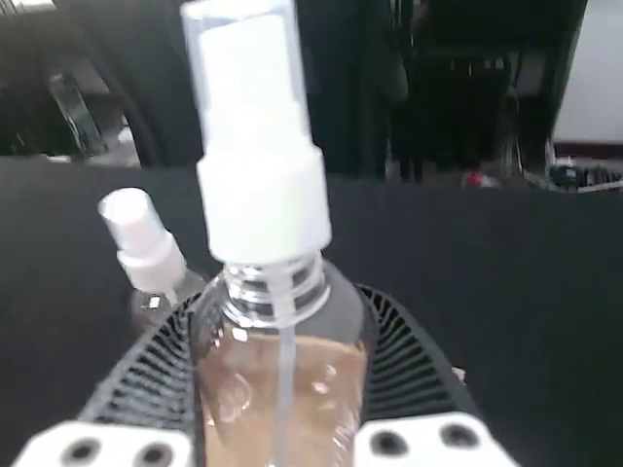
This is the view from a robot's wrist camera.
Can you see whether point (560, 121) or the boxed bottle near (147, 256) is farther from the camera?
point (560, 121)
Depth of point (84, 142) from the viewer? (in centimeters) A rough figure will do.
209 cm
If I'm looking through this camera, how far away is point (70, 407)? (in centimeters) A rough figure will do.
28 cm
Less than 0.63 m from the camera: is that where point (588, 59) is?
no
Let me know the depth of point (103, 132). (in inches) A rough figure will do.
86 in
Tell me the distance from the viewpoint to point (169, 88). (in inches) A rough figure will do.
27 in
